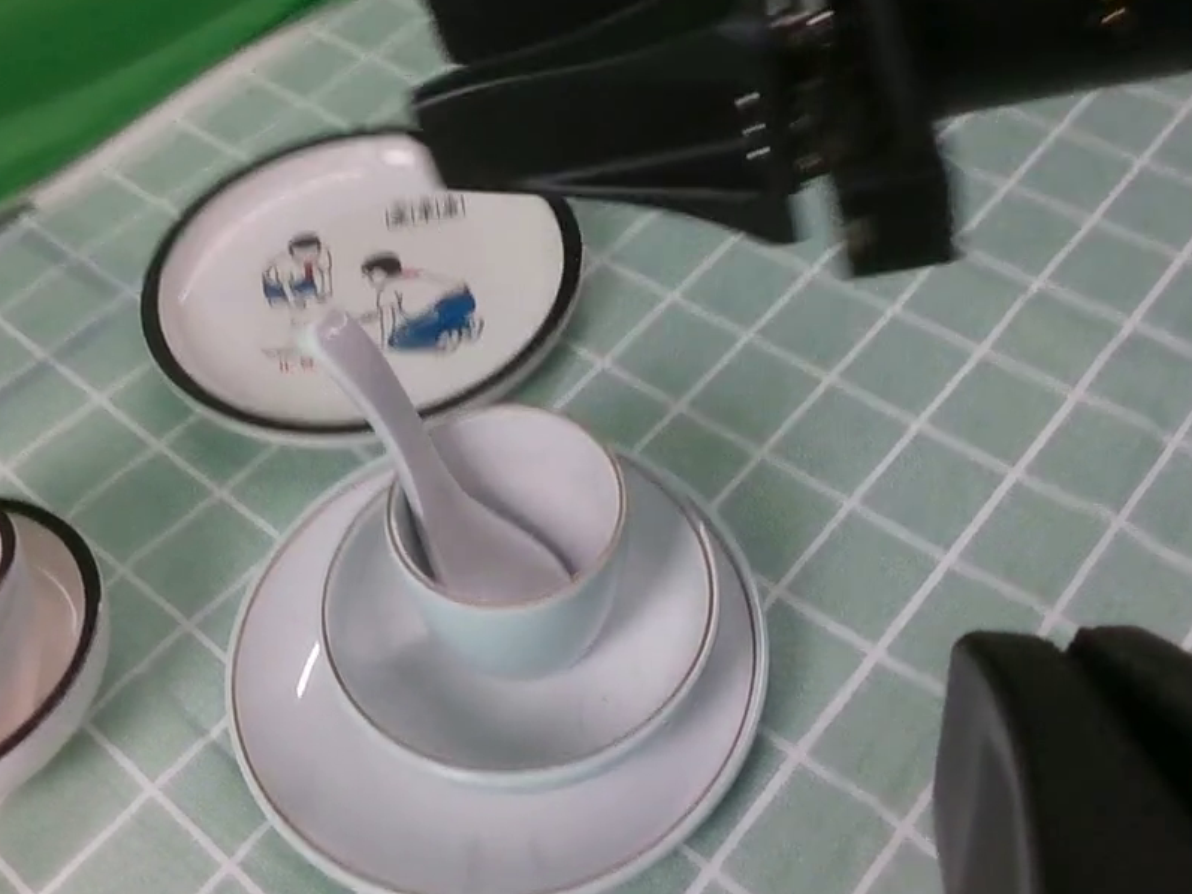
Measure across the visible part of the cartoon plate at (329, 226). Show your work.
Physical size ≈ 18.7 cm
Edges: (148, 343), (573, 220)
Apparent size = √((573 − 148)² + (343 − 220)²) = 442 px
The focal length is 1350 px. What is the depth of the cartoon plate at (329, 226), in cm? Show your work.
Depth = focal length × physical size ÷ apparent size = 1350 × 18.7 ÷ 442 = 57.1 cm
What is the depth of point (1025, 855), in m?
0.09
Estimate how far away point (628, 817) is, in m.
0.41
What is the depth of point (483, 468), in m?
0.43
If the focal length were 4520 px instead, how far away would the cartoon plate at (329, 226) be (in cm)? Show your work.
Depth = focal length × physical size ÷ apparent size = 4520 × 18.7 ÷ 442 = 191.2 cm
